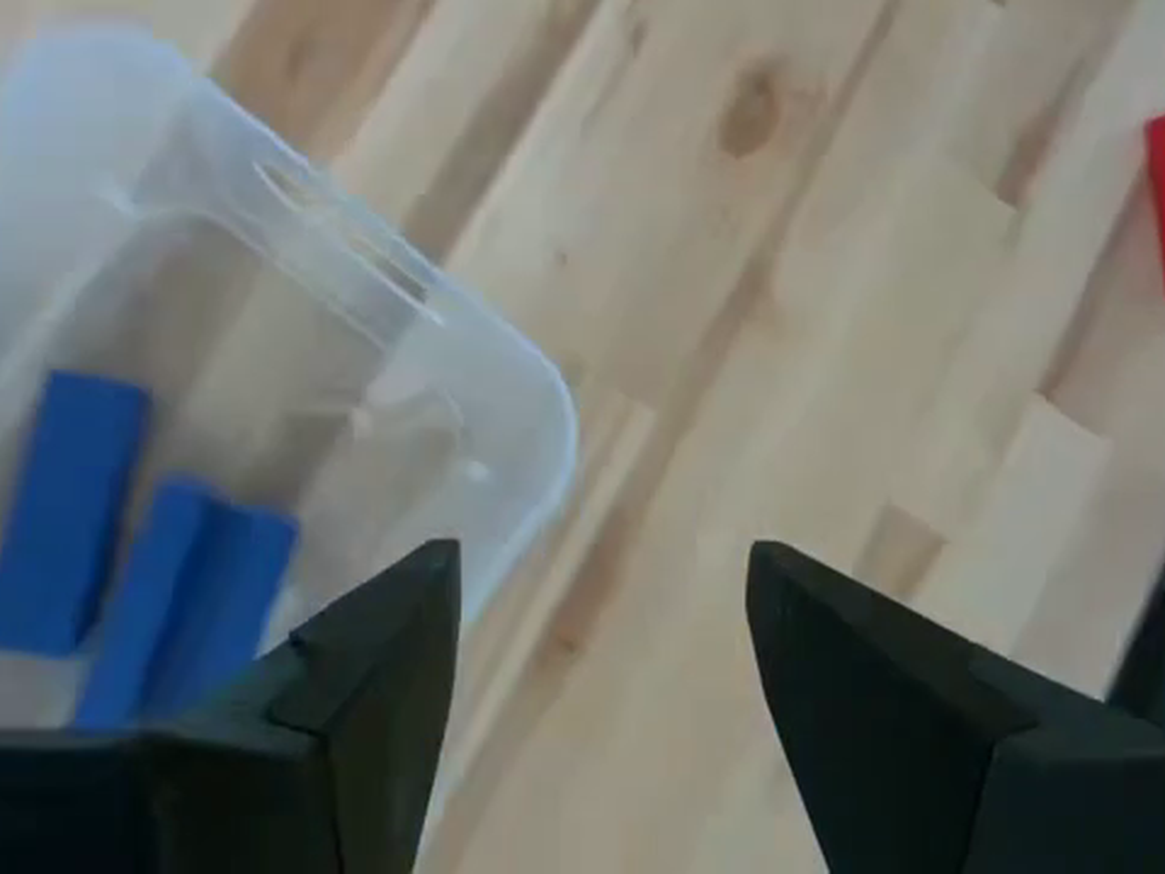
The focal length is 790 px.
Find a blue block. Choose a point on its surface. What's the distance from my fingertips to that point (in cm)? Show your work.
Where the fingertips would meet: at (619, 582), depth: about 11.0 cm
Blue block: at (91, 416), depth: about 20.8 cm
Forward = object depth - fingertip depth = 20.8 - 11.0 = 9.8 cm
Right of the fingertips: about -13.1 cm
Down from the fingertips: about -2.7 cm
Straight-line distance = sqrt(forward^2 + right^2 + down^2) = sqrt(9.8^2 + (-13.1)^2 + (-2.7)^2) = 16.6 cm
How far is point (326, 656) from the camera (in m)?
0.070
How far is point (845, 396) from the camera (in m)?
0.291
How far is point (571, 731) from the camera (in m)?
0.266
